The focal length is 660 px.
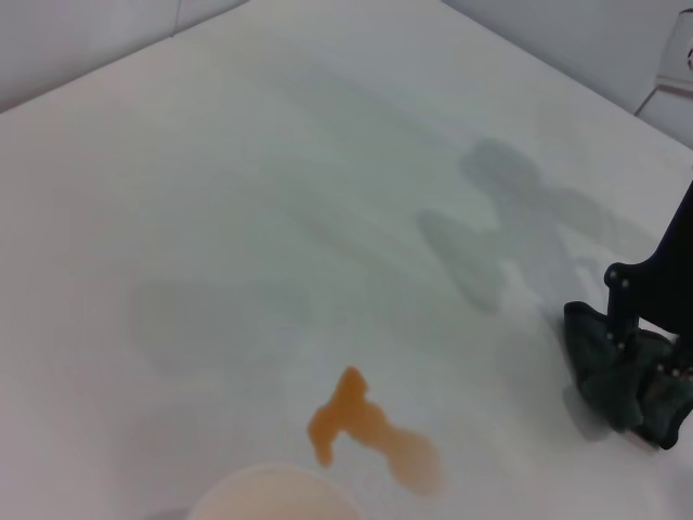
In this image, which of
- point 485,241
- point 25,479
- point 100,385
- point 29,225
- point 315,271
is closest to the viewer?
point 25,479

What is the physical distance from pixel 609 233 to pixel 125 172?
0.423m

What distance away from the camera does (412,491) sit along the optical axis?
355 mm

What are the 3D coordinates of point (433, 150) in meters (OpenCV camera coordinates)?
(0.084, -0.101, 0.590)

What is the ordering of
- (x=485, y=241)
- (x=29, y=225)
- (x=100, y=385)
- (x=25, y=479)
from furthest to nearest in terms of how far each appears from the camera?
(x=485, y=241), (x=29, y=225), (x=100, y=385), (x=25, y=479)

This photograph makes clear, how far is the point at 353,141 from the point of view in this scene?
553 millimetres

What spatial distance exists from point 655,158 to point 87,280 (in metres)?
0.632

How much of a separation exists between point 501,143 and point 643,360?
28.3 centimetres

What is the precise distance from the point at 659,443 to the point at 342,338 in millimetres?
222

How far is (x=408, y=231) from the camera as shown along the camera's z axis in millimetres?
501

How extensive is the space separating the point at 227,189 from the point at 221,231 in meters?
0.042

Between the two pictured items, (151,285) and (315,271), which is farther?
(315,271)

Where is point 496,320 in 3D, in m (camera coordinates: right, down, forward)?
(0.112, 0.041, 0.471)

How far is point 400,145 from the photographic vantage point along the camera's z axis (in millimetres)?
575

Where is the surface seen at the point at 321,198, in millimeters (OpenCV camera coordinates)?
(-14, -48, 488)

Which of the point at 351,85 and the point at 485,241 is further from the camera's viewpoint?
the point at 351,85

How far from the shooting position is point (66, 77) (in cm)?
47.6

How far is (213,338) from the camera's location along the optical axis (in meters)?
0.373

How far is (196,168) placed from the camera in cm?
46.0

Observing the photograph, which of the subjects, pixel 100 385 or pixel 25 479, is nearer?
pixel 25 479

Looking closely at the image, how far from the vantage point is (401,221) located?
506mm

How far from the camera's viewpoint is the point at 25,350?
328 mm

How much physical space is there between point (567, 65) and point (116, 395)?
0.681 meters
